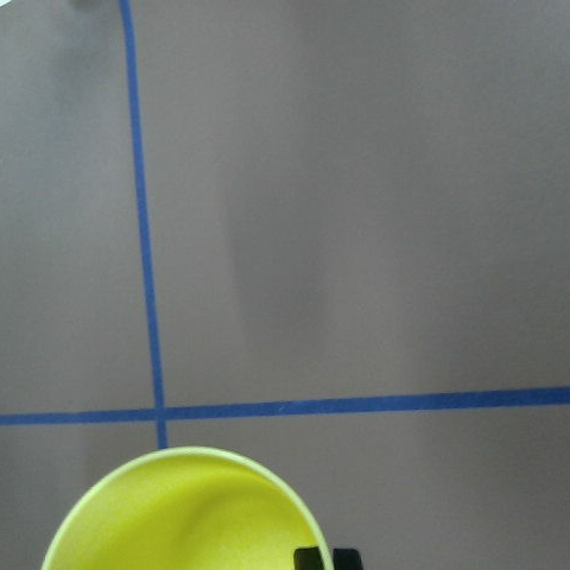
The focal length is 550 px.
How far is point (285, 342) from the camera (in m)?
0.390
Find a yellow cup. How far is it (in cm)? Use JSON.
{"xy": [178, 507], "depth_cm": 19.4}
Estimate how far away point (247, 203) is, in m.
0.408
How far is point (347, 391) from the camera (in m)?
0.367
